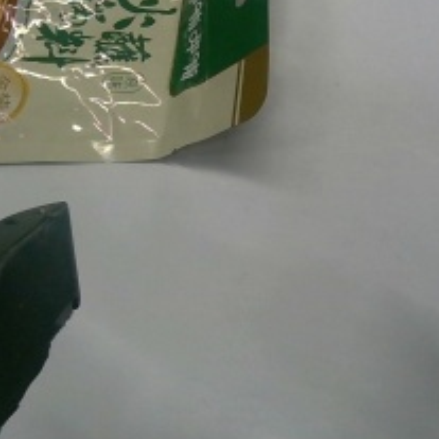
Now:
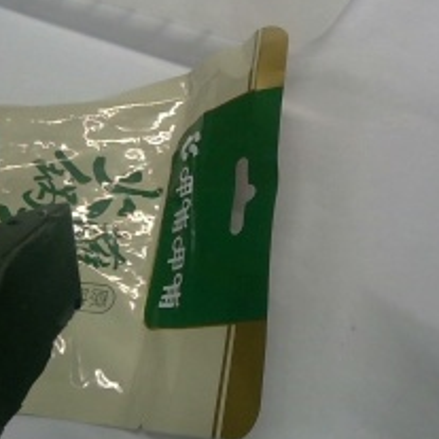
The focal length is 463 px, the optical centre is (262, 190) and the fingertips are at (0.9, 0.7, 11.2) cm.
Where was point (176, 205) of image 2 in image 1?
[190, 12]
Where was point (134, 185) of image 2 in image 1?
[152, 7]
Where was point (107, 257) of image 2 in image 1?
[134, 54]
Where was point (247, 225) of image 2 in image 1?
[248, 0]
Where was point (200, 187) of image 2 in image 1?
out of view
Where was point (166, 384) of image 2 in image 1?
[192, 117]
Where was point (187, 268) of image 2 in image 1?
[203, 45]
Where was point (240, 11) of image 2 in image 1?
out of view
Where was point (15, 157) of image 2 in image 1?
out of view
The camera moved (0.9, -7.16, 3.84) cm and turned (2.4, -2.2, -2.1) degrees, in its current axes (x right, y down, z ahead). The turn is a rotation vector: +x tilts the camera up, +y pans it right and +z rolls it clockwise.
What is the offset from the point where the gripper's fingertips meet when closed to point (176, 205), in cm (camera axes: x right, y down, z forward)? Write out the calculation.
Same point in image 1: (190, 12)
Lens distortion: small
Corrected for the turn = (190, 12) rotated by (-2.4, 2.2, 2.1) degrees = (215, 33)
Disparity in y = 33 - 205 = -172 px
Pixels from centre = 33 - 190 = -157 px
Depth = (focal length * move down - pixels from centre * move ahead) / disparity = (463 * (-7.16) - (-157) * 3.84) / (-172) = (-3315.08 - (-602.88)) / (-172) = -2712.2 / (-172) = 15.8 cm
Right of the camera = (x - centre x) * depth / focal length = (176 - 262) * 15.8 / 463 = -2.9 cm
Down from the camera = (y - centre y) * depth / focal length = (205 - 190) * 15.8 / 463 = 0.5 cm
Offset = (right, down, depth) - fingertips = (-2.9, 0.5, 15.8) - (0.9, 0.7, 11.2) = (-3.8, -0.2, 4.6) cm
Between the fingers? no
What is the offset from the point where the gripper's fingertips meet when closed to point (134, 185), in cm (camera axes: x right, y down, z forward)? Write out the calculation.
Same point in image 1: (152, 7)
Lens distortion: small
Corrected for the turn = (152, 7) rotated by (-2.4, 2.2, 2.1) degrees = (178, 27)
Disparity in y = 27 - 185 = -158 px
Pixels from centre = 27 - 190 = -163 px
Depth = (focal length * move down - pixels from centre * move ahead) / disparity = (463 * (-7.16) - (-163) * 3.84) / (-158) = (-3315.08 - (-625.92)) / (-158) = -2689.16 / (-158) = 17.0 cm
Right of the camera = (x - centre x) * depth / focal length = (134 - 262) * 17.0 / 463 = -4.7 cm
Down from the camera = (y - centre y) * depth / focal length = (185 - 190) * 17.0 / 463 = -0.2 cm
Offset = (right, down, depth) - fingertips = (-4.7, -0.2, 17.0) - (0.9, 0.7, 11.2) = (-5.6, -0.9, 5.8) cm
Between the fingers? no
